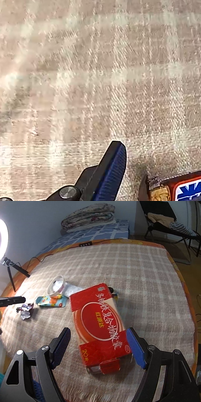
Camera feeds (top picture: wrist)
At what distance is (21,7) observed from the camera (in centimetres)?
18.4

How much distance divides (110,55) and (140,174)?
3.25 inches

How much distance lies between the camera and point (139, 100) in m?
0.150

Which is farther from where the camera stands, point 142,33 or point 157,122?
point 142,33

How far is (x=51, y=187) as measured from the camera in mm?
134

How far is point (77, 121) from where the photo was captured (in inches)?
5.80

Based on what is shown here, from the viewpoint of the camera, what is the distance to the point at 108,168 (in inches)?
3.73

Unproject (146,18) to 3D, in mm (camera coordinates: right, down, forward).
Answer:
(34, -64, 174)

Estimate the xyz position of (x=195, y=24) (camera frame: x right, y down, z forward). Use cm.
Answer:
(7.4, -6.3, 17.1)

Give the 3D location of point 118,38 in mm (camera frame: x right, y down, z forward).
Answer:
(12, -45, 168)

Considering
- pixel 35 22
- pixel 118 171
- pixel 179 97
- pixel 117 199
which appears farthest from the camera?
pixel 35 22

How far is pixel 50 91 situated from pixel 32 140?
0.034 m

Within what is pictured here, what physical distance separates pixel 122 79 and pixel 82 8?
7.1 cm

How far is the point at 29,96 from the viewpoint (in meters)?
0.155

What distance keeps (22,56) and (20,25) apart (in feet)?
0.098

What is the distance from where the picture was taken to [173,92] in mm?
151

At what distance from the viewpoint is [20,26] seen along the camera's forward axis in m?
0.177

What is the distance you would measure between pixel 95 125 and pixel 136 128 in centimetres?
2.6

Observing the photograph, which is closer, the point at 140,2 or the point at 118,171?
the point at 118,171

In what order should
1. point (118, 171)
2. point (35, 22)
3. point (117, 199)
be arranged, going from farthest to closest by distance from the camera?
point (35, 22) → point (117, 199) → point (118, 171)

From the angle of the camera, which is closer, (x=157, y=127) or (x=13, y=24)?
(x=157, y=127)

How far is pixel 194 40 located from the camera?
0.165 meters

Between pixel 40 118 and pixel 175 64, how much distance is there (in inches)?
3.95
